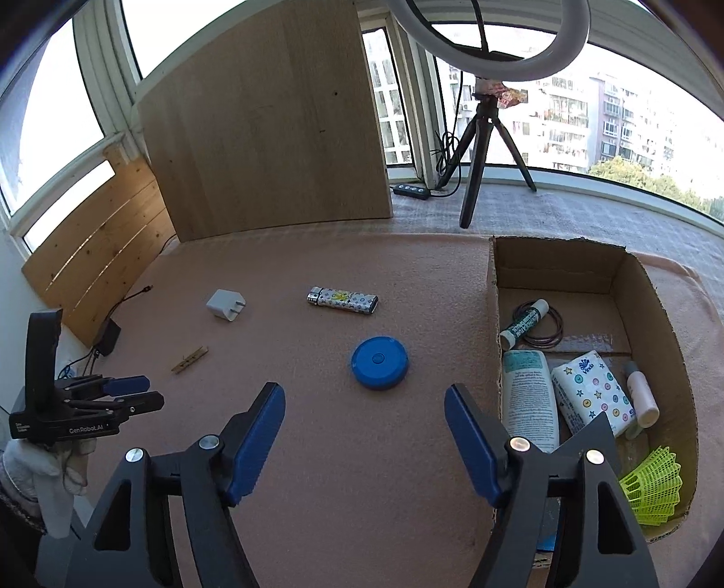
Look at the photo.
What's the z-distance of the wooden clothespin at x=190, y=360 from the camera?
[A] 205 mm
[B] 139 mm
[C] 303 mm
Answer:
[C]
Which is closer to where the photo was taken from, the white charger plug at x=225, y=305 or the tissue pack at x=593, y=391?
[A] the white charger plug
[B] the tissue pack
Answer:
[B]
Tell me whether the open cardboard box at x=496, y=290 is closer to the camera than the tripod at x=480, y=149.
[A] No
[B] Yes
Answer:
[B]
Give me the direct distance from the tall wooden board at x=267, y=127 to the tripod at x=480, y=149.
[A] 1073 mm
[B] 1945 mm
[C] 592 mm
[D] 326 mm
Answer:
[D]
